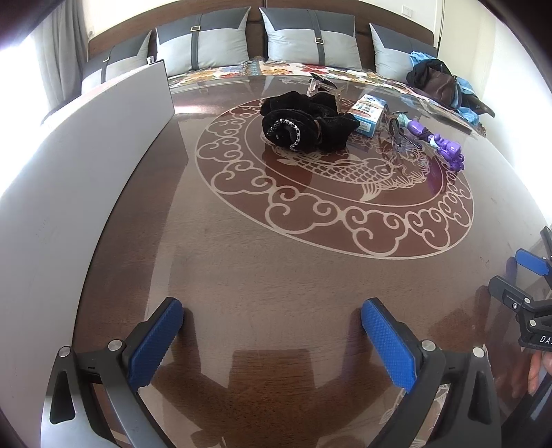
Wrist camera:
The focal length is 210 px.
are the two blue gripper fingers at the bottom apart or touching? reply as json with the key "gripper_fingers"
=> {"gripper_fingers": "apart"}
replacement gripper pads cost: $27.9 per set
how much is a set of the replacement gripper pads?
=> $27.9 per set
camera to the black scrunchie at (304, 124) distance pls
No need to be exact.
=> Approx. 15cm
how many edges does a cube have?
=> 12 edges
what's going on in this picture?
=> a gripper with blue fingers is over a shiny brown table with a fish design, where a fluffy black item, a small box and a few other small things sit near the far end.
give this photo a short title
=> small items on a patterned brown table
